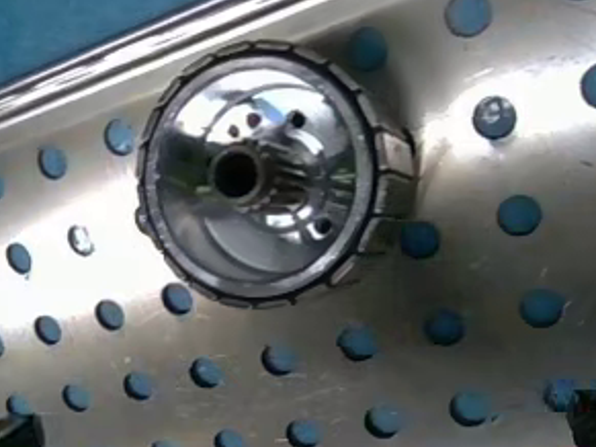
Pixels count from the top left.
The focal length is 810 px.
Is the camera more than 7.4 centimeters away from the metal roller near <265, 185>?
Yes.
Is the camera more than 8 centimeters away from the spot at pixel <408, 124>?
Yes.
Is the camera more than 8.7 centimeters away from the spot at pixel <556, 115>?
Yes.
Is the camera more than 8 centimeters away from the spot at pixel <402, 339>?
Yes.
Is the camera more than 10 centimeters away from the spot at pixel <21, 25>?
Yes.
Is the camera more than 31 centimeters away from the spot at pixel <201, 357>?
No.
